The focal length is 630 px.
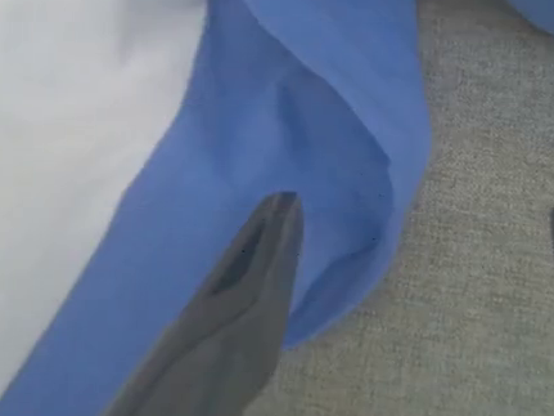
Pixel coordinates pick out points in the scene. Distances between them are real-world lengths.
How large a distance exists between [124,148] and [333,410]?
6.8cm

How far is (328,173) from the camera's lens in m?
0.130

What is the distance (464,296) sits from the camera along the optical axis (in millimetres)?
127

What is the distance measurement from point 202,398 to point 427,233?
0.071 meters

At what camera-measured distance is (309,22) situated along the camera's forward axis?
121mm

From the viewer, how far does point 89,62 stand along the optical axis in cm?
14.1

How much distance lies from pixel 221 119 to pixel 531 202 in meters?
0.069

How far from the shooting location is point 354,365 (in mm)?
127

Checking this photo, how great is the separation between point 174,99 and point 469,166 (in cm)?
6.5

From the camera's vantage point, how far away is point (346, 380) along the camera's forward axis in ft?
0.416

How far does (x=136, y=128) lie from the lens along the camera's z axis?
5.47 inches

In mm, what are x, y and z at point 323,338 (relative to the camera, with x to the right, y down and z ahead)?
(10, 26, 129)

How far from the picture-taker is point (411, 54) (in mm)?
129

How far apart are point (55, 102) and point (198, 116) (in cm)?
3.0

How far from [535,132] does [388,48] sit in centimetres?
3.9

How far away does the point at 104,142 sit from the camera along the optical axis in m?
0.139

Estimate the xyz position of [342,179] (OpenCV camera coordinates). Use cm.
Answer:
(1.3, -0.6, 12.9)

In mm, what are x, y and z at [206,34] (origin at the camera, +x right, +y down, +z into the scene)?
(-15, -39, 143)
